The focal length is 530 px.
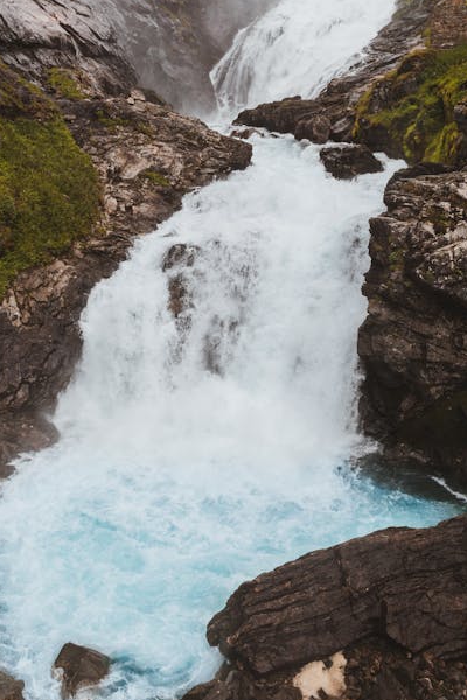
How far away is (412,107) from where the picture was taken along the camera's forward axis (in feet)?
72.5

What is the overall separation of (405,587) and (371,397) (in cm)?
692

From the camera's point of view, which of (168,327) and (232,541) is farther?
(168,327)

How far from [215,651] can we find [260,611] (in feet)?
3.51

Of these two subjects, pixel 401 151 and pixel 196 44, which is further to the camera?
pixel 196 44

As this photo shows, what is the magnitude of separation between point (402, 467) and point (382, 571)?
5.43 m

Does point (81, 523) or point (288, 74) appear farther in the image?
point (288, 74)

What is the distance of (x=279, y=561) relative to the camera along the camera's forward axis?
34.8 ft

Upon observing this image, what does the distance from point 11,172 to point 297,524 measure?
1415 centimetres

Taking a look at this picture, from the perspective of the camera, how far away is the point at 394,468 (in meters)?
13.6

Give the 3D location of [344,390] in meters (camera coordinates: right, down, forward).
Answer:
(3.17, 1.14, 15.35)

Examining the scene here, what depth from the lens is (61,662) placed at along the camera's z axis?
8367mm

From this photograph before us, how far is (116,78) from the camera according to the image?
92.2 ft

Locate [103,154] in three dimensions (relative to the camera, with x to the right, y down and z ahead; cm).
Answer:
(-526, -790, 2104)

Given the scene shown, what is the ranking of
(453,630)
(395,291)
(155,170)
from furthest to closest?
(155,170)
(395,291)
(453,630)

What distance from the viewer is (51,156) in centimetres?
1916

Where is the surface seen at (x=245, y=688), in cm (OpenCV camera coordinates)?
(17, 481, 771)

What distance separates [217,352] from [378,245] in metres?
5.82

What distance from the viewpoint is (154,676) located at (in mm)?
8393

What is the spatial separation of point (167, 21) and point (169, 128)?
2047cm

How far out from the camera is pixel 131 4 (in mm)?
35550

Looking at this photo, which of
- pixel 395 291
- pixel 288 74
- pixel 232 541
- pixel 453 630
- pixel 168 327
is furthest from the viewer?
pixel 288 74

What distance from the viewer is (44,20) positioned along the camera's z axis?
25837 mm
